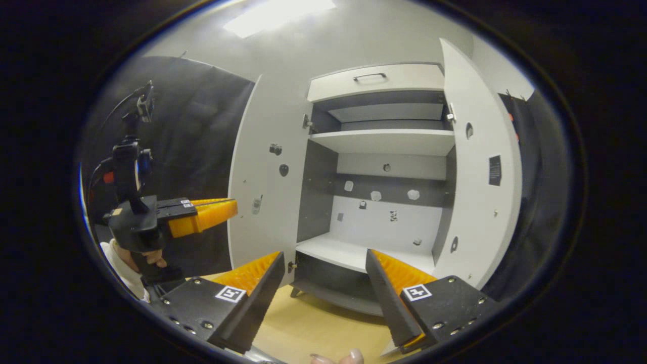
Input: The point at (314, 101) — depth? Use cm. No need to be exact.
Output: Estimated at 52 centimetres.
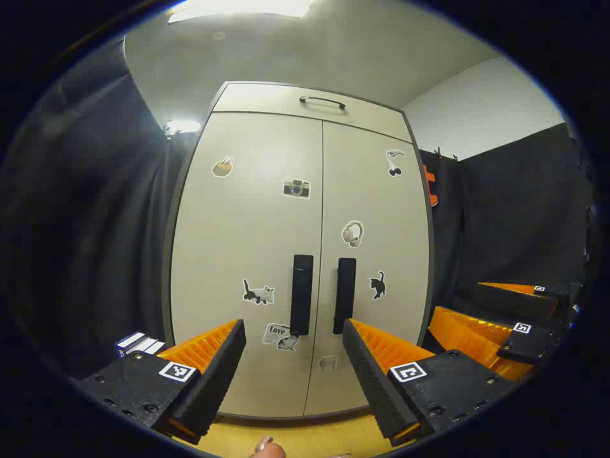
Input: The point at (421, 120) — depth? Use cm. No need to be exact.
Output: Estimated at 142 centimetres.
